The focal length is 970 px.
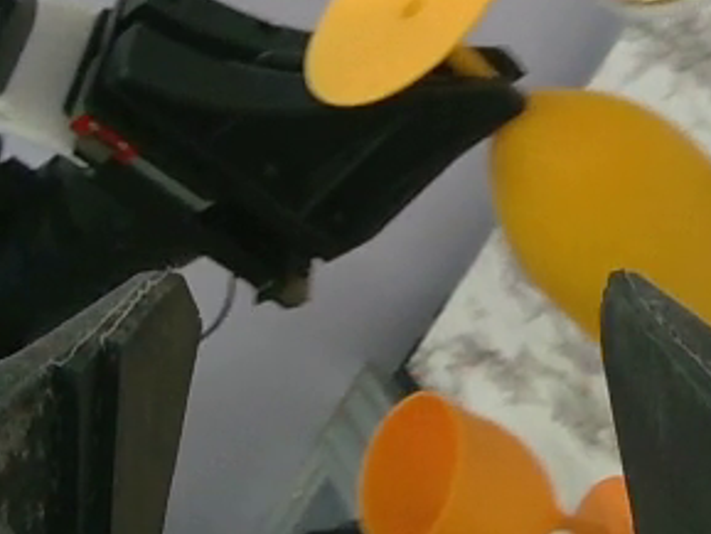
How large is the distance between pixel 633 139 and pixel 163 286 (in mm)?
213

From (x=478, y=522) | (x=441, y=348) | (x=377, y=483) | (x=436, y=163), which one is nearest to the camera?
(x=436, y=163)

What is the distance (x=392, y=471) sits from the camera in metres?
0.546

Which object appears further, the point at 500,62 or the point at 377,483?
the point at 377,483

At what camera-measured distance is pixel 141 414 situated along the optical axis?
0.126 metres

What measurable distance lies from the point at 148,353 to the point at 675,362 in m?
0.066

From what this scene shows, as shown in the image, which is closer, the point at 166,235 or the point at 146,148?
the point at 146,148

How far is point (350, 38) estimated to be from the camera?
28.4 centimetres

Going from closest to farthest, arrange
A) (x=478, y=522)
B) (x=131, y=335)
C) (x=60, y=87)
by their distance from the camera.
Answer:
(x=131, y=335) < (x=60, y=87) < (x=478, y=522)

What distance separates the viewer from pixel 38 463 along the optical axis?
9.5cm

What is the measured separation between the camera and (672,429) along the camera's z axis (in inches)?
4.06

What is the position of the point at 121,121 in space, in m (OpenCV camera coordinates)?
(-0.066, -0.041, 0.276)

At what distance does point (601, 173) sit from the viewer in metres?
0.306

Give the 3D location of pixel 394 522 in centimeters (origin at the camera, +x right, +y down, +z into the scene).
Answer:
(2.2, 13.5, 53.0)

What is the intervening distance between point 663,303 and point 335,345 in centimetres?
76.0

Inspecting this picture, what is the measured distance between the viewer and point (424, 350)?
32.79 inches

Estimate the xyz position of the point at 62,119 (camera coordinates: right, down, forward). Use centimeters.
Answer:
(-8.3, -4.3, 28.0)

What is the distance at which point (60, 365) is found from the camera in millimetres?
105

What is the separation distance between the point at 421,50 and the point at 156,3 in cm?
8.7

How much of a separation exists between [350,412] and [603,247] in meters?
0.589

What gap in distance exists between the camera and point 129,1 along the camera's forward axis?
11.60 inches

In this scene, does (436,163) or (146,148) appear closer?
(146,148)

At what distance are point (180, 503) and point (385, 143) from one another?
662mm
